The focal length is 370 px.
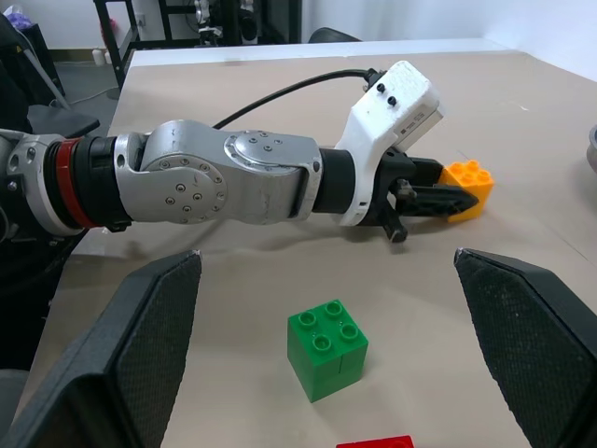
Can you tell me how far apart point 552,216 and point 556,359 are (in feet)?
1.06

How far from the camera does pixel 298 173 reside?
23.2cm

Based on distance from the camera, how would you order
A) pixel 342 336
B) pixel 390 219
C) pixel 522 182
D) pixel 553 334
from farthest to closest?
pixel 522 182
pixel 390 219
pixel 342 336
pixel 553 334

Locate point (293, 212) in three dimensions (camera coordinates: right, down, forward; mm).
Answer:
(0, -8, 254)

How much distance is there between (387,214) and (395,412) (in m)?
0.14

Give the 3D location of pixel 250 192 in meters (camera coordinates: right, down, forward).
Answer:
(-0.027, -0.019, 0.230)

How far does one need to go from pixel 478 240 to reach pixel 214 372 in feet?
0.75

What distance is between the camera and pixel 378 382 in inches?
8.07

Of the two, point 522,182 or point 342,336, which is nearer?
point 342,336

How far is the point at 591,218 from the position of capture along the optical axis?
12.77 inches

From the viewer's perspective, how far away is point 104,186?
222 mm

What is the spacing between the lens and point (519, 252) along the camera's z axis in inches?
11.40

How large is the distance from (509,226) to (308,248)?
0.18 metres

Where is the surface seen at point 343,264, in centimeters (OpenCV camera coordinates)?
(3.7, 3.0, 27.2)

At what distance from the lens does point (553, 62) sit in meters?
0.69

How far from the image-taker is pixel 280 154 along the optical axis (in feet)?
0.76

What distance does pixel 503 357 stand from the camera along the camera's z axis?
8.0cm

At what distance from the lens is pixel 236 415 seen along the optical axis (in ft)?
0.62

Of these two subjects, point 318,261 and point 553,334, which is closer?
point 553,334

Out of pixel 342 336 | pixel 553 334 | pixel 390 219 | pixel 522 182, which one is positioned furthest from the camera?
pixel 522 182

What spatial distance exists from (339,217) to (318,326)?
105mm

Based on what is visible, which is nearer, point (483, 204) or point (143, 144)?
point (143, 144)

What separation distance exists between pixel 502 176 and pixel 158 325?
1.294 ft
